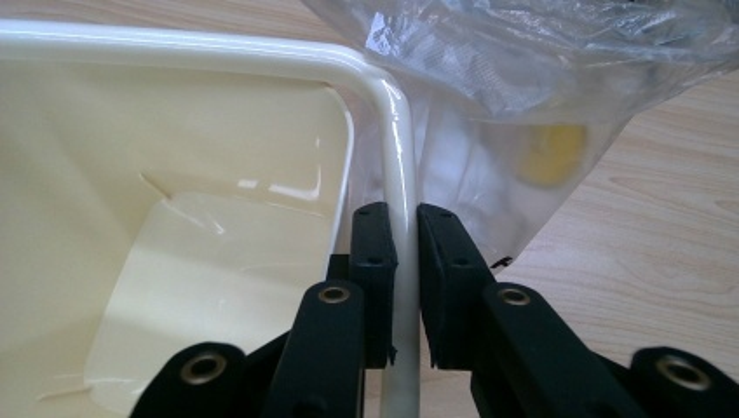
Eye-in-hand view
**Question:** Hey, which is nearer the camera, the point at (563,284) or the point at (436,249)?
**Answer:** The point at (436,249)

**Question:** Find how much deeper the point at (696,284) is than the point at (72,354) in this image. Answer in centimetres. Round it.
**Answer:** 4 cm

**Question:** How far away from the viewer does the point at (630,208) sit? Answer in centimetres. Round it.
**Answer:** 27 cm

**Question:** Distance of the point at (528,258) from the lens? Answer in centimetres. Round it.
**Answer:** 26 cm

